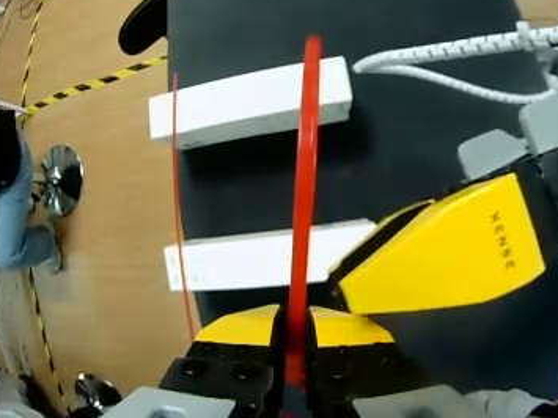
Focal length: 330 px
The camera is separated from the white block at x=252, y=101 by 411 mm.
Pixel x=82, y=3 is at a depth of 1478 mm.
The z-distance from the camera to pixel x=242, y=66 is 526 mm.
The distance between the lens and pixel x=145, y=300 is 1399 mm.
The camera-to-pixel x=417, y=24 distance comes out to 474 mm.
